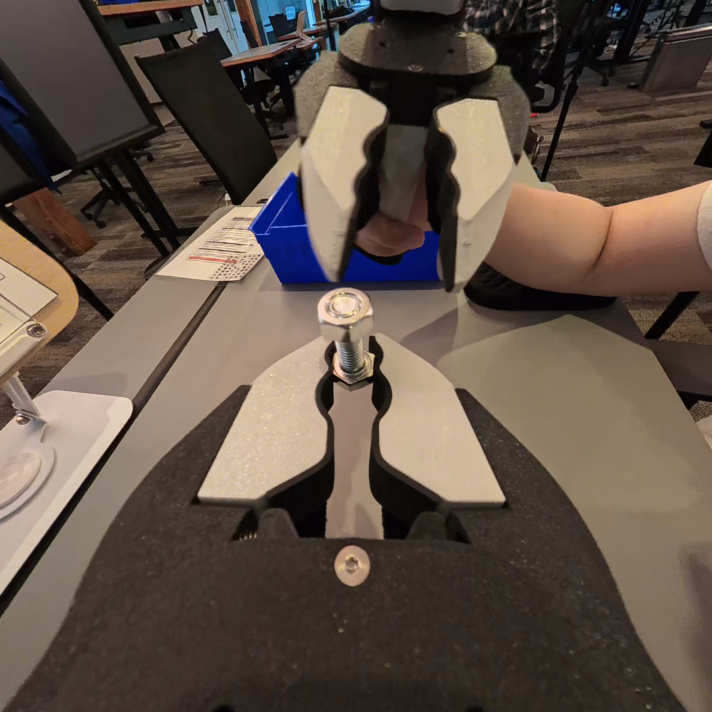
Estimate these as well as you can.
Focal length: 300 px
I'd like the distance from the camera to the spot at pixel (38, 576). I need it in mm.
262 mm
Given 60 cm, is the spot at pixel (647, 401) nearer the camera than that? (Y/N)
Y
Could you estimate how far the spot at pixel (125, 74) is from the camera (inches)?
26.3 in
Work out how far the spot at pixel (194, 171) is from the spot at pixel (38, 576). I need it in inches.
164.8 in
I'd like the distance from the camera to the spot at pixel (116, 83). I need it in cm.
66.0 cm
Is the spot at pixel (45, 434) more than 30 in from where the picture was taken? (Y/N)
N
